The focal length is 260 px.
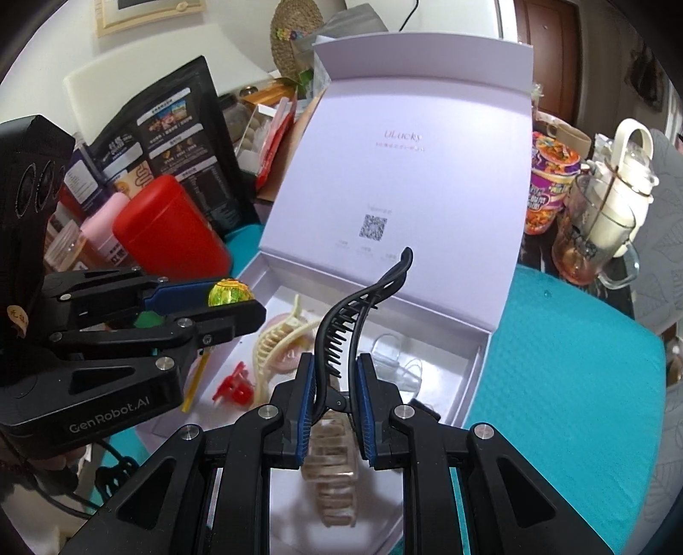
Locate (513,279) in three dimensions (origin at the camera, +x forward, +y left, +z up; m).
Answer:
(0.219, -0.177, 0.012)

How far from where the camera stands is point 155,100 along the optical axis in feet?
0.660

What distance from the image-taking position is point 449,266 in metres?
0.171

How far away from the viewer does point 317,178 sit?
226 millimetres

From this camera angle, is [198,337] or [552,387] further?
[552,387]

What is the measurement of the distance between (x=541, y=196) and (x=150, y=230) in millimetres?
426

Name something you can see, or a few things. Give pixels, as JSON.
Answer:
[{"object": "black hair clip", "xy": [354, 315]}]

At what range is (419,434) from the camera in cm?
6.6

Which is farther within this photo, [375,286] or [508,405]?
[508,405]

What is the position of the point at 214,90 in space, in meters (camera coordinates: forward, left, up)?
(0.216, 0.142, 0.234)

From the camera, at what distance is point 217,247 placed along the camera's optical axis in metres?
0.300

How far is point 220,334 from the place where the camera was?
11.1 centimetres

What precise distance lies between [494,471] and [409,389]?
0.156 meters

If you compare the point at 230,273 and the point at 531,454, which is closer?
the point at 531,454

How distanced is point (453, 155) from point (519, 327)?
16.1 centimetres

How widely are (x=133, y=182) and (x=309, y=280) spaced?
294 mm

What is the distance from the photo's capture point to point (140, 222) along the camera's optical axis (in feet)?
0.682

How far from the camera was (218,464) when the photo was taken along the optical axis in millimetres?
62
